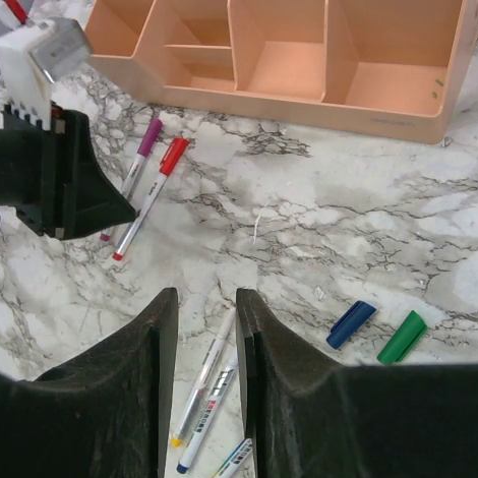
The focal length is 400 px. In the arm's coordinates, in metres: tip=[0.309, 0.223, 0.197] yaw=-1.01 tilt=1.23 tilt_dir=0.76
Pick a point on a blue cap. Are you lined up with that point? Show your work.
Blue cap: at (358, 314)
Going straight down, the gripper lands at: (329, 330)
Gap right in the image: about 0.023 m
Gap up in the image: about 0.009 m
Image right, in the arm's axes = (cos(yaw), sin(yaw)) = (cos(-1.01), sin(-1.01)) = (0.532, -0.847)
Image up, in the arm's axes = (-sin(yaw), cos(yaw)) = (0.847, 0.532)
Move = gap right * image right + gap up * image up = 0.023 * (0.532, -0.847) + 0.009 * (0.847, 0.532) = (0.020, -0.015) m
Goal = tip + move = (0.309, 0.223) + (0.020, -0.015) = (0.329, 0.208) m
Distance to move = sqrt(0.020^2 + (-0.015)^2) = 0.025 m
Lined up (within 0.02 m)? 0.025 >= 0.02, so no
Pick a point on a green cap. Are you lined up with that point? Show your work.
Green cap: at (412, 330)
Going straight down, the gripper lands at: (329, 330)
Gap right in the image: about 0.058 m
Gap up in the image: about -0.003 m
Image right, in the arm's axes = (cos(yaw), sin(yaw)) = (cos(-1.01), sin(-1.01)) = (0.532, -0.847)
Image up, in the arm's axes = (-sin(yaw), cos(yaw)) = (0.847, 0.532)
Move = gap right * image right + gap up * image up = 0.058 * (0.532, -0.847) + (-0.003) * (0.847, 0.532) = (0.028, -0.051) m
Goal = tip + move = (0.309, 0.223) + (0.028, -0.051) = (0.337, 0.172) m
Distance to move = sqrt(0.028^2 + (-0.051)^2) = 0.058 m
Lined up (within 0.02 m)? 0.058 >= 0.02, so no
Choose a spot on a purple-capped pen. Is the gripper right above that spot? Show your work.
Purple-capped pen: at (155, 127)
Going straight down, the gripper lands at: (329, 330)
Gap right in the image: about -0.163 m
Gap up in the image: about 0.217 m
Image right, in the arm's axes = (cos(yaw), sin(yaw)) = (cos(-1.01), sin(-1.01)) = (0.532, -0.847)
Image up, in the arm's axes = (-sin(yaw), cos(yaw)) = (0.847, 0.532)
Move = gap right * image right + gap up * image up = -0.163 * (0.532, -0.847) + 0.217 * (0.847, 0.532) = (0.097, 0.254) m
Goal = tip + move = (0.309, 0.223) + (0.097, 0.254) = (0.406, 0.477) m
Distance to move = sqrt(0.097^2 + 0.254^2) = 0.272 m
Lined up (within 0.02 m)? 0.272 >= 0.02, so no
